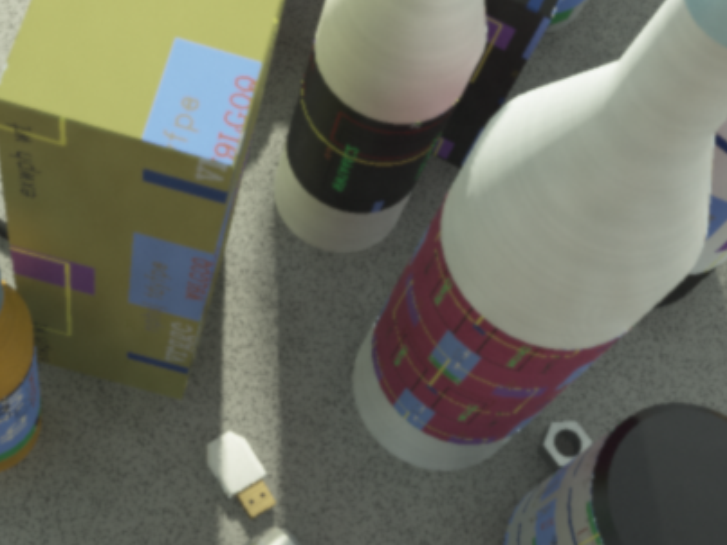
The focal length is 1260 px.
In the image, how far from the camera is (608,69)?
34.3 cm

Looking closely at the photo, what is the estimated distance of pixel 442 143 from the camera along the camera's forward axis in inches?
23.08

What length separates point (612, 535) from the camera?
16.68 inches

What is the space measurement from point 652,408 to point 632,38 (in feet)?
0.875

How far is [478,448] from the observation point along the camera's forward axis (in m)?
0.507

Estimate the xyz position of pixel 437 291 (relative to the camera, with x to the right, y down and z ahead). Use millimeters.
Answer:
(25, 6, 419)

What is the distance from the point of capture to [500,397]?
0.446 meters

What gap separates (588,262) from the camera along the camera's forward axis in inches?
14.09

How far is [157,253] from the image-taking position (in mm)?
400

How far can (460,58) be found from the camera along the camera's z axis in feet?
1.453

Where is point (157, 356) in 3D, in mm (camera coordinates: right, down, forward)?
(-79, 32, 484)

